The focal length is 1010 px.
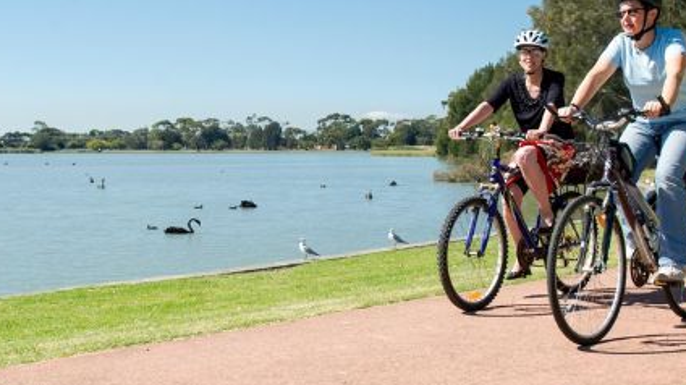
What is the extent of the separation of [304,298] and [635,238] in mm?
5012

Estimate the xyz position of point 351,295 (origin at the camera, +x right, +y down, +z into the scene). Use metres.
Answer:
(0.08, 0.99, 9.86)

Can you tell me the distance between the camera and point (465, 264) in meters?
7.78

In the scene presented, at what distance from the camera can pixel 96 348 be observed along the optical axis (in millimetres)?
6655

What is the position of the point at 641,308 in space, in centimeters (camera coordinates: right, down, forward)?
(225, 87, 783)

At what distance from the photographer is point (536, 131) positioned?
7.32m

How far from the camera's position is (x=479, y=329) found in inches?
272

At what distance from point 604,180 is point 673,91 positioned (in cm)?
69

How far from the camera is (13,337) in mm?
10742

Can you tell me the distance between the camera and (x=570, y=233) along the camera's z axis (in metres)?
6.56

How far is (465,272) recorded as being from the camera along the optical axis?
7793mm

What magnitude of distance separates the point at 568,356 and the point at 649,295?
2656mm

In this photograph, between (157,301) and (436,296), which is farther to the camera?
(157,301)

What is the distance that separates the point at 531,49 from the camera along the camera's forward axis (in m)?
7.85

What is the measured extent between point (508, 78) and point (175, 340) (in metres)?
3.36

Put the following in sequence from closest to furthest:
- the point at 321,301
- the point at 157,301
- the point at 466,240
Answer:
the point at 466,240 < the point at 321,301 < the point at 157,301

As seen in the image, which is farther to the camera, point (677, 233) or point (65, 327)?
point (65, 327)

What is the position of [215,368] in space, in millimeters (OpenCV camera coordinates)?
(-730, 1006, 5833)

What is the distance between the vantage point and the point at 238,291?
44.9 ft

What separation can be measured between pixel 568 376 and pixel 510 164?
2.40 meters

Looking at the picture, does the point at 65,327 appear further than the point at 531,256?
Yes

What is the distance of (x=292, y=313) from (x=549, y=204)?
7.09 feet

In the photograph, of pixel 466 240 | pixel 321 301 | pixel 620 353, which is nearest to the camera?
pixel 620 353
